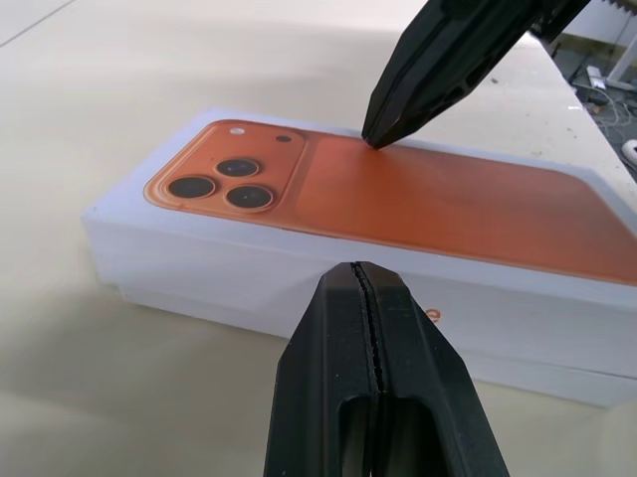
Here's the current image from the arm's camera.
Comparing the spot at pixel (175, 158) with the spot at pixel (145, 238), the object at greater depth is the spot at pixel (175, 158).
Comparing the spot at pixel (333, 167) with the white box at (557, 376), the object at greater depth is the spot at pixel (333, 167).
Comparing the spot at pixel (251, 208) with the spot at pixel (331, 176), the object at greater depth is the spot at pixel (331, 176).
